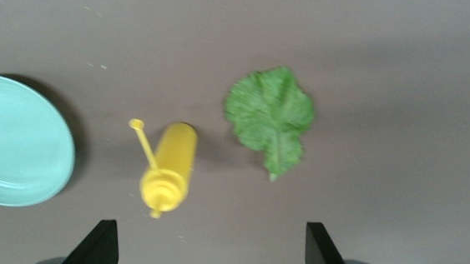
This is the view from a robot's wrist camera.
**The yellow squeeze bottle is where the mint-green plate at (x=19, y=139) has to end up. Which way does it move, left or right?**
right

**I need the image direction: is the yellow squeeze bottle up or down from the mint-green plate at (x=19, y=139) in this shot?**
down

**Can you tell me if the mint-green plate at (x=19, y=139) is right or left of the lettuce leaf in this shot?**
left

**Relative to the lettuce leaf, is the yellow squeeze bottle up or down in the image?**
down

